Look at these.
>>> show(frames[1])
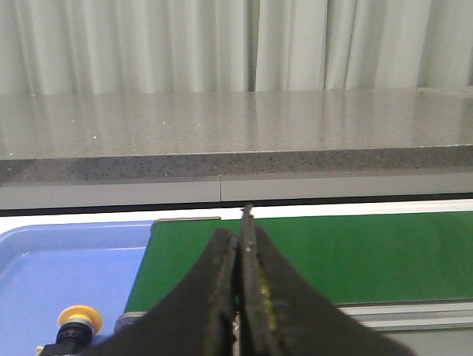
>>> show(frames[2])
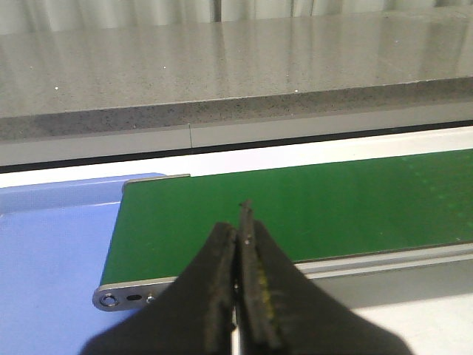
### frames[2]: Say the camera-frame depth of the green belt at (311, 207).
14.6 inches

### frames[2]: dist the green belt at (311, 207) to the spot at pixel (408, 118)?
14.7 inches

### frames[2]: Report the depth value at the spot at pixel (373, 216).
14.0 inches

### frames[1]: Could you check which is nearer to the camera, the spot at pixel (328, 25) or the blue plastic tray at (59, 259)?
the blue plastic tray at (59, 259)

